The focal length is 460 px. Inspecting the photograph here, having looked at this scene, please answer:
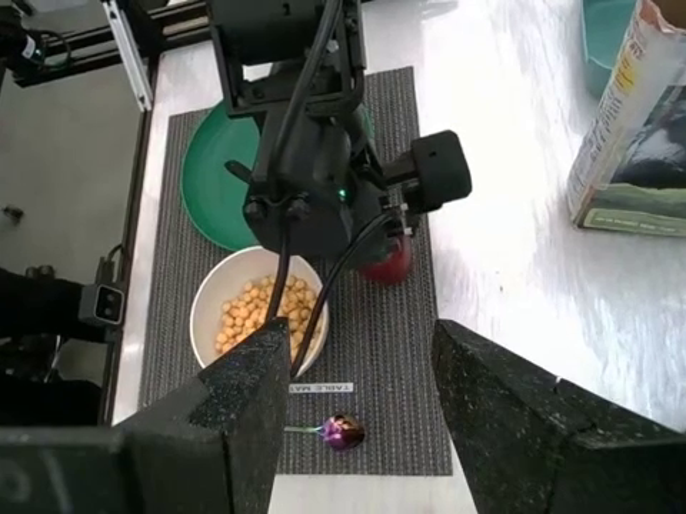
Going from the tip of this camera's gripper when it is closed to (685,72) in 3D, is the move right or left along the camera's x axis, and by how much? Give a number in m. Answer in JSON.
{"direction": "right", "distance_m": 0.194}

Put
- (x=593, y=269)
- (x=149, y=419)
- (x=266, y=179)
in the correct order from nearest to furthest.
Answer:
(x=149, y=419)
(x=266, y=179)
(x=593, y=269)

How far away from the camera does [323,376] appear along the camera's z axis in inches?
20.15

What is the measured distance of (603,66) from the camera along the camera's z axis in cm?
50.2

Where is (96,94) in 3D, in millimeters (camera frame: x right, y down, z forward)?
(-1242, -816, 2249)

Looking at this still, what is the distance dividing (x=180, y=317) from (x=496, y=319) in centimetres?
38.3

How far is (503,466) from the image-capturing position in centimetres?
7.4

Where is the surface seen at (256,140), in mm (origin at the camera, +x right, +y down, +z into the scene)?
(-121, -162, 638)

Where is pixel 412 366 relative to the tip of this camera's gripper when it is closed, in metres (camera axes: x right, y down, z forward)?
(0.068, 0.097, 0.385)

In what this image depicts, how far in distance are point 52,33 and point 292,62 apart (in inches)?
32.88

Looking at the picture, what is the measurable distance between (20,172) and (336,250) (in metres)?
2.523

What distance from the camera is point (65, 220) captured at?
2.006m

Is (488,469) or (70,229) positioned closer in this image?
(488,469)

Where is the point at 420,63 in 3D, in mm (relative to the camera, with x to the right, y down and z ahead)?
(105, -264, 635)

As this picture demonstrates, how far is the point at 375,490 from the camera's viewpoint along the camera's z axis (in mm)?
461

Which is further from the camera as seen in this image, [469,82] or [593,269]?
[469,82]

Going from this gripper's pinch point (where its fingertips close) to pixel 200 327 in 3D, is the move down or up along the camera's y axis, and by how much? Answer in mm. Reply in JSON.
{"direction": "down", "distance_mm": 59}

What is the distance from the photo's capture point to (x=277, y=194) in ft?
0.821

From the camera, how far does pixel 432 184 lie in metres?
0.378

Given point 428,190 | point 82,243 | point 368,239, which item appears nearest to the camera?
point 368,239

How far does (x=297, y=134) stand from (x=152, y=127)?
0.562 m

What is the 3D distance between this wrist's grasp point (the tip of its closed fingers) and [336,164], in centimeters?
17.2

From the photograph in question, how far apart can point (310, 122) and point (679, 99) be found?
9.21 inches

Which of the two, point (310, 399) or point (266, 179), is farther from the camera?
point (310, 399)

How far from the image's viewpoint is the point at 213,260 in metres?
0.603

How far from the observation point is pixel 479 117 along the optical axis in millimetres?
583

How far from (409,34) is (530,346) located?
455mm
